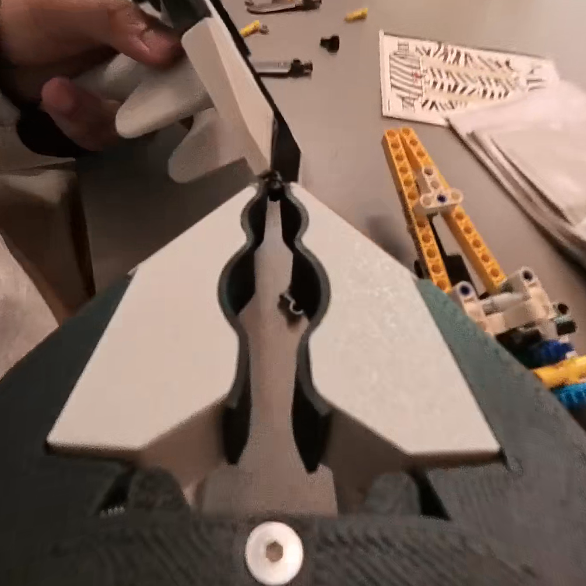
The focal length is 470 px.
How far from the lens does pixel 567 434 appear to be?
0.07m

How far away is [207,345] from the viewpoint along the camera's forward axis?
0.08 metres

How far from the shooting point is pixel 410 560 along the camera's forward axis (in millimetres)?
54

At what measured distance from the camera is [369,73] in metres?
0.34

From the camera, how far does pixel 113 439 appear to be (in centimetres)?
6.7

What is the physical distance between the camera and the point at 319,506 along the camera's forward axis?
0.20m

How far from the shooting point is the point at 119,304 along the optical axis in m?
0.09

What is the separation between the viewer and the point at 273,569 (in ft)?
0.19
